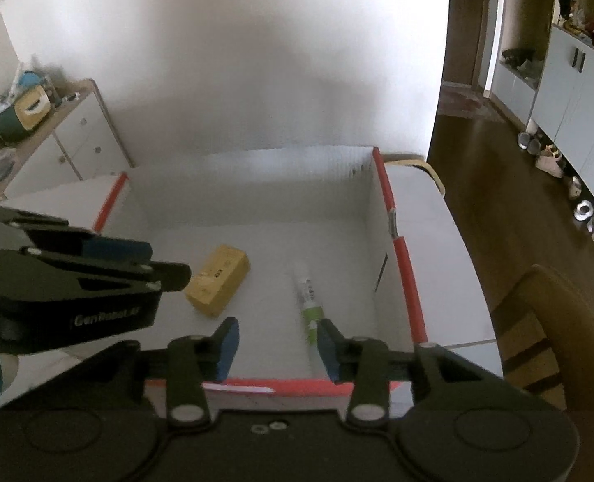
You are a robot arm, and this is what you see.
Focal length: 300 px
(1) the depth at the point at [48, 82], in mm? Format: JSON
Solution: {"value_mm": 759}
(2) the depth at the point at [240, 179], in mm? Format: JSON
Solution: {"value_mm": 324}
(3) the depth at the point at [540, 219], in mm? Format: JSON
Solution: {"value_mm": 1338}
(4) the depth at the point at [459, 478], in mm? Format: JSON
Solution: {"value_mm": 33}
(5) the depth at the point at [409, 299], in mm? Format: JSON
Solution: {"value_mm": 190}
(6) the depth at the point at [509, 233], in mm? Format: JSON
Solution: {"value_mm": 1300}
